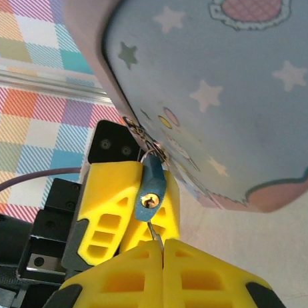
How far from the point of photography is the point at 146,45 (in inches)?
2.50

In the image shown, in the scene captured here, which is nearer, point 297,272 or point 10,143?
point 297,272

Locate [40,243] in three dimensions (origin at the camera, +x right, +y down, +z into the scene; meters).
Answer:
(-0.076, 0.060, 0.174)

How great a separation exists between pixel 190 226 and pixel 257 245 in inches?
8.58

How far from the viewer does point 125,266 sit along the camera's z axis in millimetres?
73

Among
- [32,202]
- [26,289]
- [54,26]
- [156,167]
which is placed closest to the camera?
[156,167]

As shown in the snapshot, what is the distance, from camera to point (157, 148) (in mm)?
128

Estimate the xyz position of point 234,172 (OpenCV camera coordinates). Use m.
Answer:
(0.021, 0.005, 0.067)

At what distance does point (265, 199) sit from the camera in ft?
0.21

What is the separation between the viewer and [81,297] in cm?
5.9

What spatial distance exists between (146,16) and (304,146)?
0.05 meters

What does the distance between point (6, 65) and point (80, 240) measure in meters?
0.82

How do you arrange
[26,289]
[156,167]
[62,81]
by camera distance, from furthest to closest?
1. [62,81]
2. [26,289]
3. [156,167]

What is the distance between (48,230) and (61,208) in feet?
0.05

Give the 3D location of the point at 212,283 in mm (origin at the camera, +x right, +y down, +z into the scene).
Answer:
(16, 36, 72)

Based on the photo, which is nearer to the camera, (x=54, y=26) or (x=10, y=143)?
(x=54, y=26)

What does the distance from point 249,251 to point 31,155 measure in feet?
2.28

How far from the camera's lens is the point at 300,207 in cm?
21.0

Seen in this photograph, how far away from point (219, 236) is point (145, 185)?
0.864 feet

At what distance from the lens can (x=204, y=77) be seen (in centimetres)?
5.9

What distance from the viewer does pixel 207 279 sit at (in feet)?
0.24

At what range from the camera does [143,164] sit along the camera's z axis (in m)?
0.14

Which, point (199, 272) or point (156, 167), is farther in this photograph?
point (156, 167)
